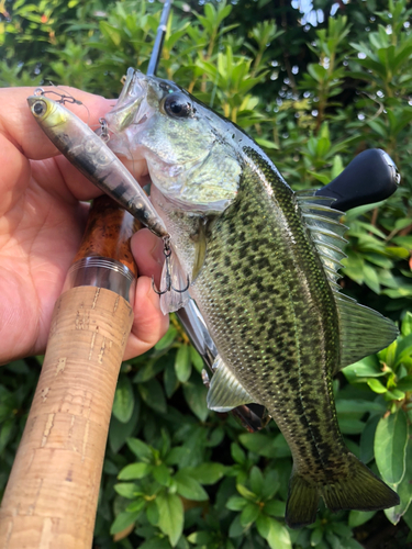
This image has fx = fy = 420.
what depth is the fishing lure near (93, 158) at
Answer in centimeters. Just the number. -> 16.6
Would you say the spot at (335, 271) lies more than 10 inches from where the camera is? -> no
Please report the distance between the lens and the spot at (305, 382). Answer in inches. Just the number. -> 8.2
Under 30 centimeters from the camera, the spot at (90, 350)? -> yes
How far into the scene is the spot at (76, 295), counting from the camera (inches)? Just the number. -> 7.0
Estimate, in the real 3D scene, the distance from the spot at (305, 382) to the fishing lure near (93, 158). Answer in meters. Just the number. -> 0.143
